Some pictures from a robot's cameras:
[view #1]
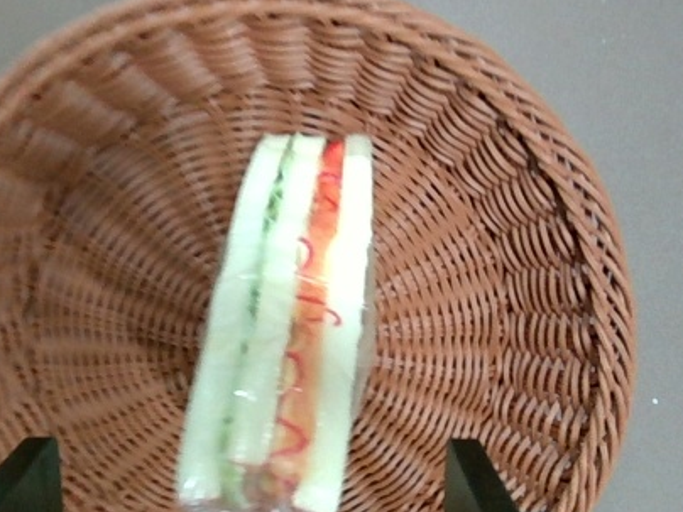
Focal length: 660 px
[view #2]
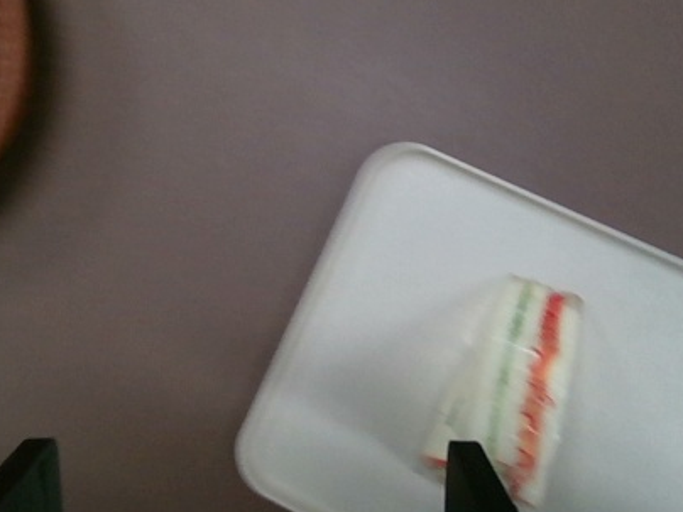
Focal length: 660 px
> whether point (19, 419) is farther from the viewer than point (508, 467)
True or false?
True.
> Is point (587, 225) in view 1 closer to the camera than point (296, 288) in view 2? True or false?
True.
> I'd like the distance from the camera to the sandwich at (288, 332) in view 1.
208 millimeters.
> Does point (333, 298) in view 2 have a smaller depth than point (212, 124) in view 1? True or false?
False.
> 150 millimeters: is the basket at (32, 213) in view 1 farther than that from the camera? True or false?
True.
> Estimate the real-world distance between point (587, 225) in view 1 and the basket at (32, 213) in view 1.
229 millimeters.
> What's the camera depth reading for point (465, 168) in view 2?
436 millimeters.
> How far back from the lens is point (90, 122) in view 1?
264 millimeters.
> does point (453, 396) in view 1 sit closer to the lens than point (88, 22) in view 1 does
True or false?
False.
